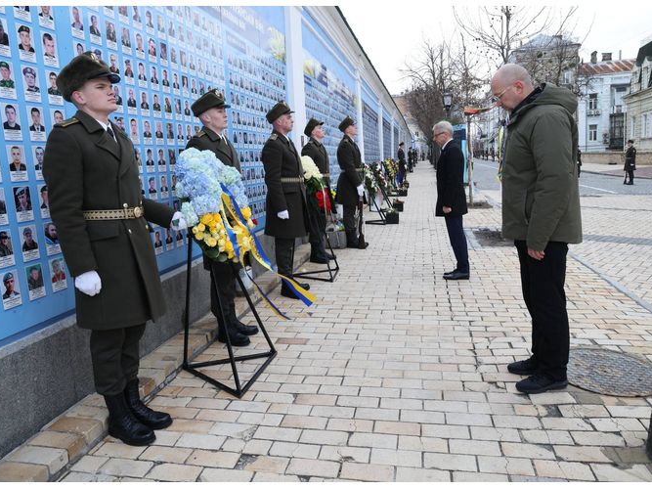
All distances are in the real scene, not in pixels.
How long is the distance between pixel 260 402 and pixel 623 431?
7.32ft

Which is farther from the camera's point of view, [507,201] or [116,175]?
[507,201]

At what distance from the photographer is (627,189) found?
68.8 feet

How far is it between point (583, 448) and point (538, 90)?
225 centimetres

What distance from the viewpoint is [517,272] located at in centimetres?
699

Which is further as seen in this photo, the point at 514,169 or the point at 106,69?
the point at 514,169

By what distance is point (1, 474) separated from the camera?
2590 millimetres

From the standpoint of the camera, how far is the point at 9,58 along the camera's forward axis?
2881mm

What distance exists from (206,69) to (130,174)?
277 cm

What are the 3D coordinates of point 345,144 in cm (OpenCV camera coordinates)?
(33, -169, 865)

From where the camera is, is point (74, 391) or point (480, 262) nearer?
point (74, 391)

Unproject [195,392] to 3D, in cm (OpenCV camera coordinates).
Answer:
(-94, 106, 368)

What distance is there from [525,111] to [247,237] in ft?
6.93

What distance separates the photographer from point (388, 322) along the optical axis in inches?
202

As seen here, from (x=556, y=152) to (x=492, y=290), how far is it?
10.6 ft

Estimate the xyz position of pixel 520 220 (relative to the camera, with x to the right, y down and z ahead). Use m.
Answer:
(1.30, -0.16, 3.40)

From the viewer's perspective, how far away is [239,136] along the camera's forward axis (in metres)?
6.40

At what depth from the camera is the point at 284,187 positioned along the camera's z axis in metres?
5.89

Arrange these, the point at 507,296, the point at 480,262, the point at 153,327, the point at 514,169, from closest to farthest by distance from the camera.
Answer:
1. the point at 514,169
2. the point at 153,327
3. the point at 507,296
4. the point at 480,262

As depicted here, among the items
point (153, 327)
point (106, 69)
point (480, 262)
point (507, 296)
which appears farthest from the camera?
point (480, 262)

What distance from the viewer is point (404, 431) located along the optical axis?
3.04 m

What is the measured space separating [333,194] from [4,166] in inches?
247

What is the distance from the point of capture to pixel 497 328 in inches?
188
